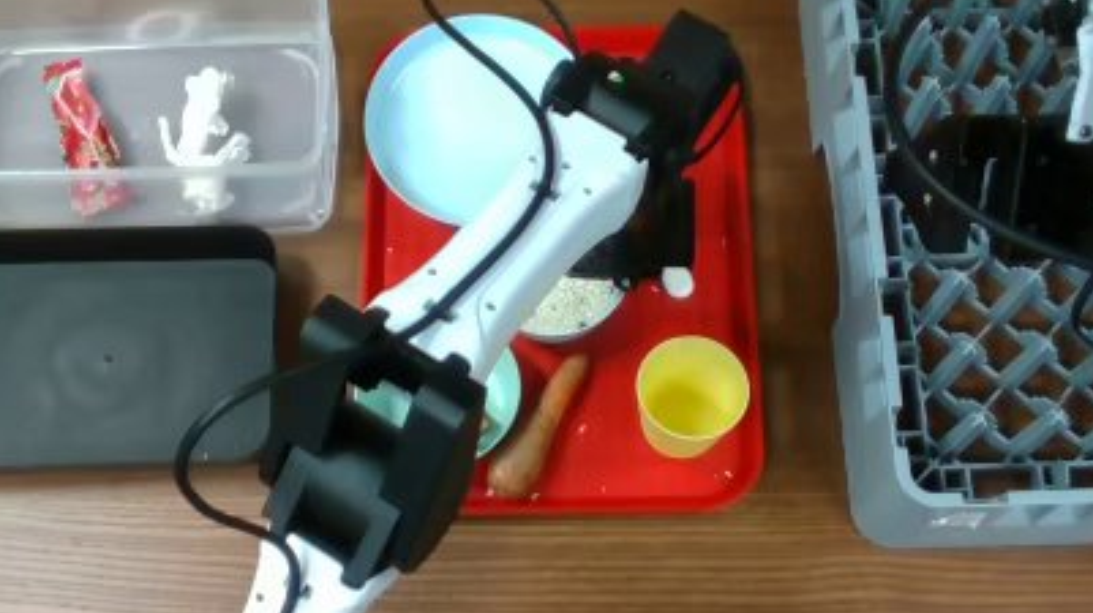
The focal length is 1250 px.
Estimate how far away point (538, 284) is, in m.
0.622
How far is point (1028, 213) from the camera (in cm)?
59.3
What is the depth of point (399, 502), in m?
0.588
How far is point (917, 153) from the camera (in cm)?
63.1
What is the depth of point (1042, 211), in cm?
59.6
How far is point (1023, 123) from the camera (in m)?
0.583
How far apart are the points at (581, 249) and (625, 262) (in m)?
0.190
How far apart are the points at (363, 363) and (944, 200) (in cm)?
29.2
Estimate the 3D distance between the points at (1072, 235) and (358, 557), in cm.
37.5
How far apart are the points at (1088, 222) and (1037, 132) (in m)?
0.048
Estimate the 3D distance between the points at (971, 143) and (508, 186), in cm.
22.5
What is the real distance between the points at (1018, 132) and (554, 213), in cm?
22.2
